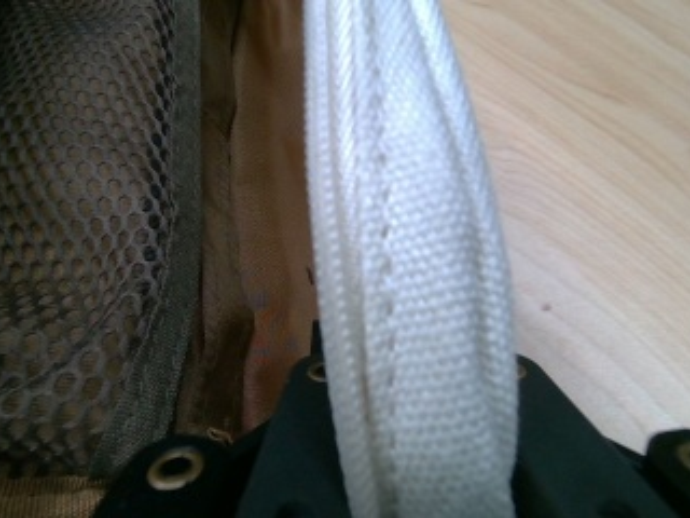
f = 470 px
sensor-to-point [587, 141] distance: 255 mm
nearest to cam (point [520, 141]|point [630, 240]): point [630, 240]
point [589, 296] distance from point [587, 141]: 93 mm
